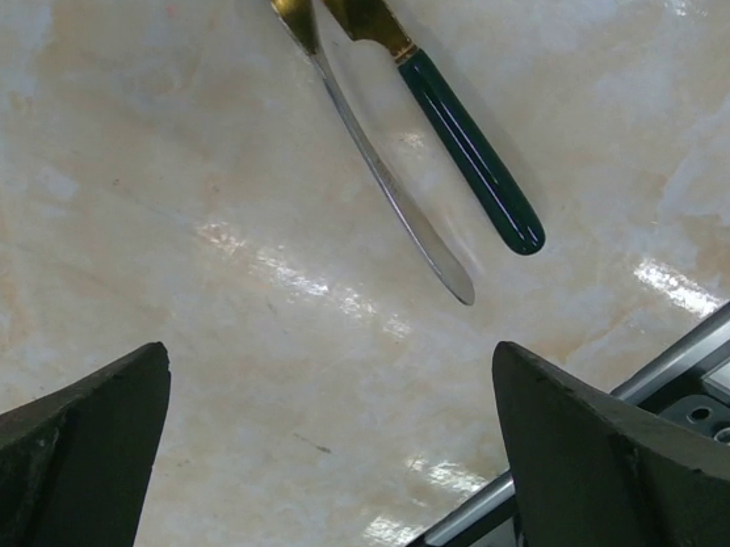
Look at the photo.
<question>The green handle located at (486, 175) closer than 10 centimeters to the fingertips? Format: JSON</question>
<answer>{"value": true}</answer>
<question>If I'm looking through this camera, how far away is the fork in centimetres? A rough figure will do. Format: JSON</question>
<answer>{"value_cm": 17}</answer>
<question>By how much should the gripper move forward to bring its tips level with the shiny metal utensil handle located at (432, 247) in centimetres? A rough figure will do. Format: JSON</question>
<answer>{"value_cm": 6}</answer>
